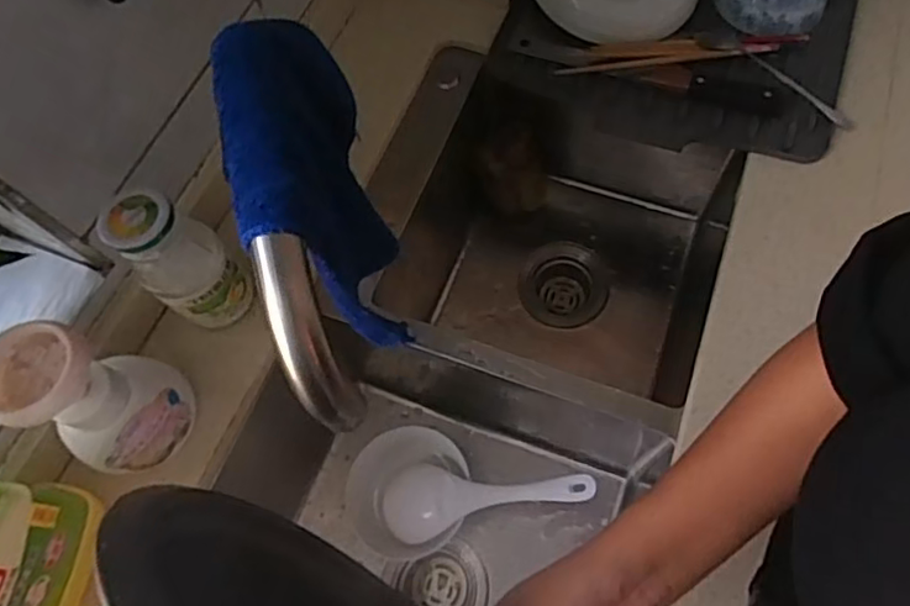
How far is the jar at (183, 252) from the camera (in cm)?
54.2
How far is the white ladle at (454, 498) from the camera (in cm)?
68.1
